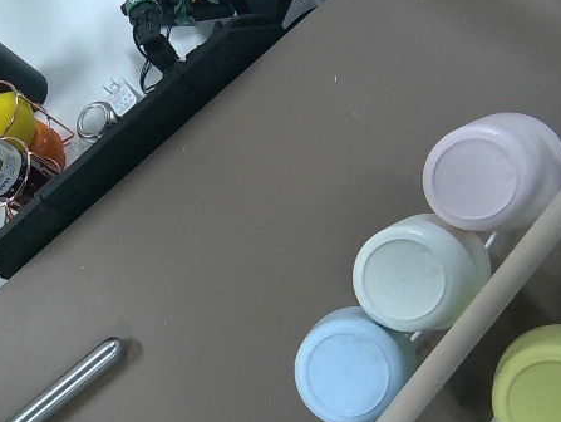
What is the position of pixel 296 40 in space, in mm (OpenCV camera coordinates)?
(15, -166, 582)

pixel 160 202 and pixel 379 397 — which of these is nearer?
pixel 379 397

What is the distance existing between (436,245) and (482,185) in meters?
0.042

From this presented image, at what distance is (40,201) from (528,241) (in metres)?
0.453

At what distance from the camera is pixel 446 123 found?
0.506m

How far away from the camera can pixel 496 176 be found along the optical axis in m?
0.319

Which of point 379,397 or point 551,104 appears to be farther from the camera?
point 551,104

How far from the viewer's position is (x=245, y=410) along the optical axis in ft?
1.584

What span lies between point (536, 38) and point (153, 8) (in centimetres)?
41.5

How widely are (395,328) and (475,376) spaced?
15.4 cm

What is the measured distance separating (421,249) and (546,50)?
27.6 cm

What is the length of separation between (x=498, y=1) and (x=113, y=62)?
1.636 feet

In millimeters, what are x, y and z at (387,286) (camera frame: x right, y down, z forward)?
(58, 41, 321)

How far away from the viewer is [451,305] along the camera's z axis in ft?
1.017

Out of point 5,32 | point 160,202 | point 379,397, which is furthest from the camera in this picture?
point 5,32

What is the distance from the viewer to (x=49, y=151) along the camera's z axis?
28.75 inches

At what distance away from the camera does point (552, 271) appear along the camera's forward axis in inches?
17.45

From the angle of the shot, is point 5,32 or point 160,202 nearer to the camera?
point 160,202

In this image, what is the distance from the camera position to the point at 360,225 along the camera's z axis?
19.75 inches

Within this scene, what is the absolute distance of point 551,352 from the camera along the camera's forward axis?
28.4cm

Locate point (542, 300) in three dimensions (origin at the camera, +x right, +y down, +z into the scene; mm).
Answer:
(191, 66, 439)

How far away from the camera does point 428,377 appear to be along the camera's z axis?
0.938 feet

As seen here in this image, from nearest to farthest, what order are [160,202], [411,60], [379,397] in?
[379,397] → [411,60] → [160,202]
